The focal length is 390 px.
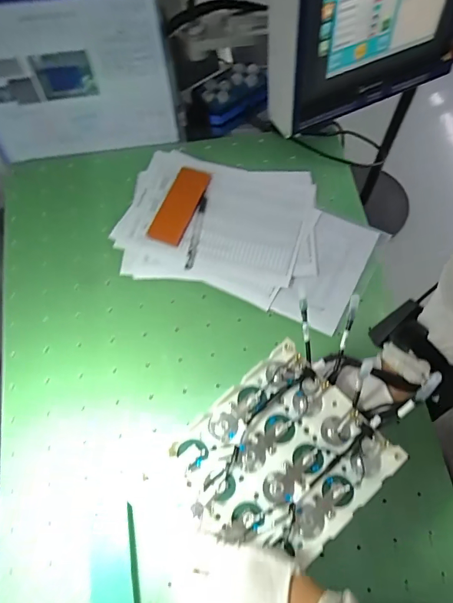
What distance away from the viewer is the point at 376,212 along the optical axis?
1.429 meters

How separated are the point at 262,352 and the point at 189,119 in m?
0.461

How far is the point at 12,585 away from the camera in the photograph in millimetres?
460

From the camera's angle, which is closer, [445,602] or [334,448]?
[334,448]

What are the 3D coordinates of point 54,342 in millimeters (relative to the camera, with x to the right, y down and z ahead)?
(-261, 68, 607)

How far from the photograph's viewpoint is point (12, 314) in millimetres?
630

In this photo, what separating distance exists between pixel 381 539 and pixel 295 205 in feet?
1.776

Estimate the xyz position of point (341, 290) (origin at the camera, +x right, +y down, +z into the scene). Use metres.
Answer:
(0.187, -0.013, 0.629)

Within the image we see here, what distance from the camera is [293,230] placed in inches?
26.57

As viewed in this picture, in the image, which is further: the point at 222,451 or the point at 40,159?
the point at 40,159

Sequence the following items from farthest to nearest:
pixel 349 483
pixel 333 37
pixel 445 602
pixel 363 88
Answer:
pixel 363 88 > pixel 333 37 > pixel 445 602 > pixel 349 483

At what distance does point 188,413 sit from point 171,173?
418 mm

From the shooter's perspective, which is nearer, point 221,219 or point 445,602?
point 445,602

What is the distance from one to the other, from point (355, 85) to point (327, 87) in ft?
0.175

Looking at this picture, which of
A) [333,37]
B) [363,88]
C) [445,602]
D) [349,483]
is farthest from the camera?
[363,88]

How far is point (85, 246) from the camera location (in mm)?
675

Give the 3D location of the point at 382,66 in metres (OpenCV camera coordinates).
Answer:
(0.251, -0.370, 0.670)

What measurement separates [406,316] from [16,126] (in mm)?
667

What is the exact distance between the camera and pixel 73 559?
47.1 centimetres

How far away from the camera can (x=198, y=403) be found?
1.833 feet

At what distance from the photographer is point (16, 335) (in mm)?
616

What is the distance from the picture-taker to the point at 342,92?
2.192 feet

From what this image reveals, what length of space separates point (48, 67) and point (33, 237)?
0.810 feet
